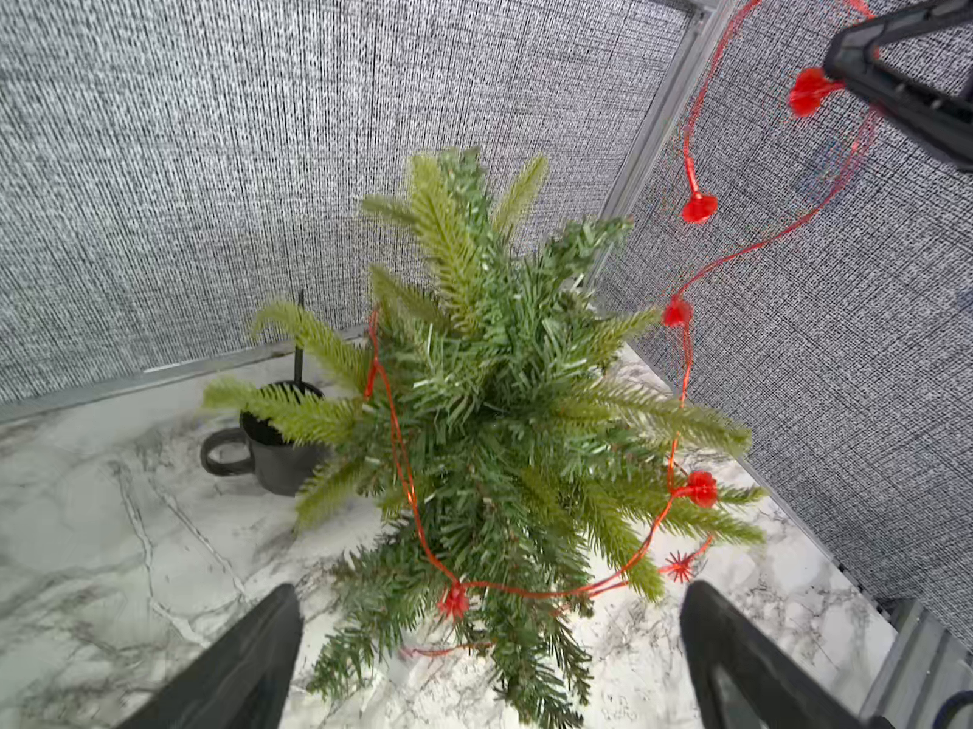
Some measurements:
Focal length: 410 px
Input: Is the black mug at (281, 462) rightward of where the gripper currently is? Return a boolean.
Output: false
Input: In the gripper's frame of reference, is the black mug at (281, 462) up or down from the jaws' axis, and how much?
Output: It's 6.6 inches down in the gripper's frame.
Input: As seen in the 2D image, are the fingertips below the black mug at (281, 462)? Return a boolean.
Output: True.
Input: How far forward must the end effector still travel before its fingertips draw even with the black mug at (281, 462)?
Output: The black mug at (281, 462): 10.1 inches.
